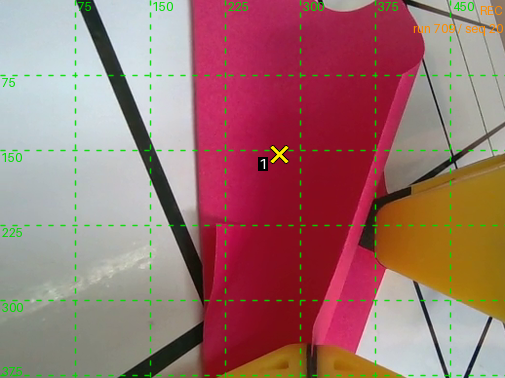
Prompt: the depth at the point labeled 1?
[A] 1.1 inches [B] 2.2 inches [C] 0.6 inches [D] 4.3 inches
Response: D

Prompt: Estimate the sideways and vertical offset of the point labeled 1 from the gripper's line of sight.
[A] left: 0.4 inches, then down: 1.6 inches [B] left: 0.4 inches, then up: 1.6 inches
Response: B

